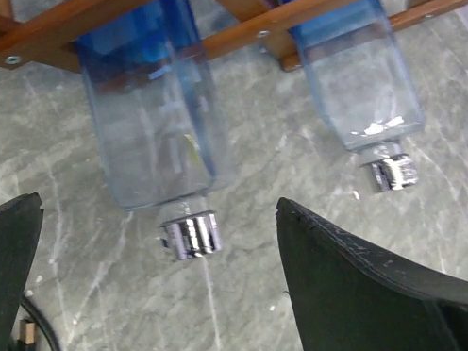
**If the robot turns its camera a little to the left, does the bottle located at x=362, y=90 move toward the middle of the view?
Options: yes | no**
no

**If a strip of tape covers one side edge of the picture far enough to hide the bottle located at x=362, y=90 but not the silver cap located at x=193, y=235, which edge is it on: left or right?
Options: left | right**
right

